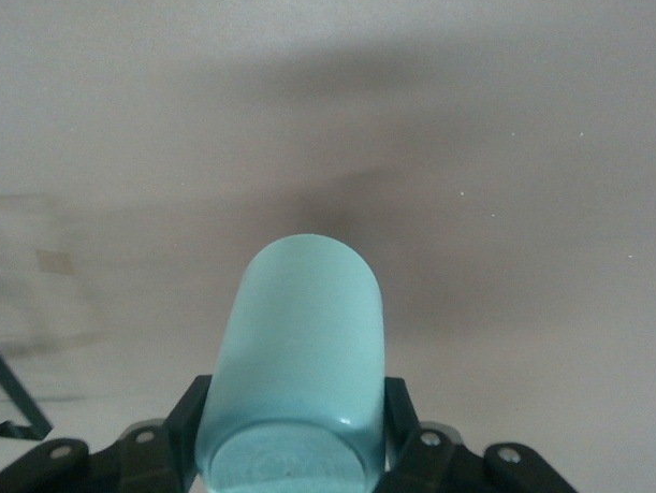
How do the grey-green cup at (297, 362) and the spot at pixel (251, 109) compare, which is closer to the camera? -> grey-green cup at (297, 362)
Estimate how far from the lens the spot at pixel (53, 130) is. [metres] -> 0.308
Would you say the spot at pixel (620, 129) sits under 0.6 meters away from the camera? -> Yes
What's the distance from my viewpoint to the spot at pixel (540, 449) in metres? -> 0.453
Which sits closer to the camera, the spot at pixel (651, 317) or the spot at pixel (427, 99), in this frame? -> spot at pixel (427, 99)
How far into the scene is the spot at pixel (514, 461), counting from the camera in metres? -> 0.101
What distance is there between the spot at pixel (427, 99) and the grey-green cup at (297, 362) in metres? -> 0.220
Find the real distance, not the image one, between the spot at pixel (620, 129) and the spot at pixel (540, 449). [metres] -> 0.349
